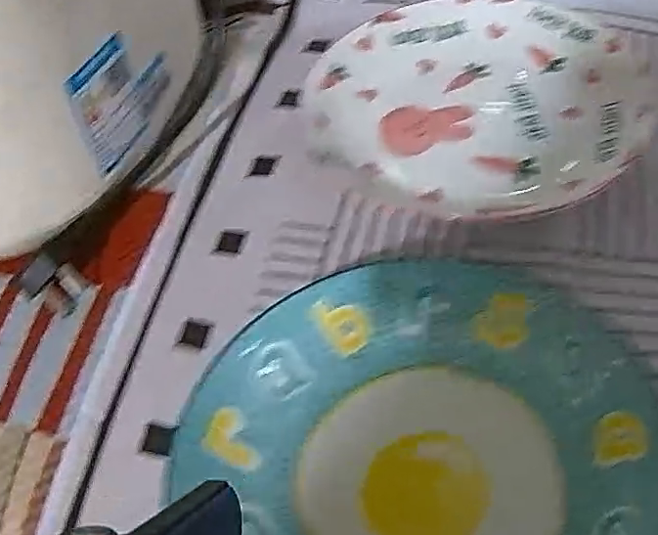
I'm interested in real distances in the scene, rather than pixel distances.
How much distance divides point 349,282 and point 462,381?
72 mm

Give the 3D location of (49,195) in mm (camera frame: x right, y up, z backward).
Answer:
(-160, 42, -394)

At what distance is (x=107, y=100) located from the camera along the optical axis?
39.7 centimetres

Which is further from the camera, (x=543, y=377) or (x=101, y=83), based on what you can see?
(x=101, y=83)

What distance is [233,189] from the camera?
0.450 metres

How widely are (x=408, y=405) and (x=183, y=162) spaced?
0.775ft

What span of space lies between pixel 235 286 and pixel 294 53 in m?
0.196

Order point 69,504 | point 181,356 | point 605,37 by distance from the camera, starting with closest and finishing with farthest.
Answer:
point 69,504, point 181,356, point 605,37

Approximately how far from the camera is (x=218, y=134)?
18.89 inches

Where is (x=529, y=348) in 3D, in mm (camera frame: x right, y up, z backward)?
(89, -36, -318)

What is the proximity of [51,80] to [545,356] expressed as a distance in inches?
11.04

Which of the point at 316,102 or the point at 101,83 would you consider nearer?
the point at 101,83

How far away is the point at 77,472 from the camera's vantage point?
34.7 centimetres

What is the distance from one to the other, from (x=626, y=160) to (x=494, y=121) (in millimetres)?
95

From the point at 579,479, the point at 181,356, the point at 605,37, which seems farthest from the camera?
the point at 605,37

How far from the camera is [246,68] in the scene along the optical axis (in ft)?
1.673

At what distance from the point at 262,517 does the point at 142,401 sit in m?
0.103

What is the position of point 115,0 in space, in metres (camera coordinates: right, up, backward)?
(-0.122, 0.147, -0.375)

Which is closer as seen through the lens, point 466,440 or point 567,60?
point 466,440

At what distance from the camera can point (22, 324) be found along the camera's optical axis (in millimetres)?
417

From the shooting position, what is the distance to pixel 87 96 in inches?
14.98

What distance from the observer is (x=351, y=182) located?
0.439 m

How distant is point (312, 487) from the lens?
31.0cm
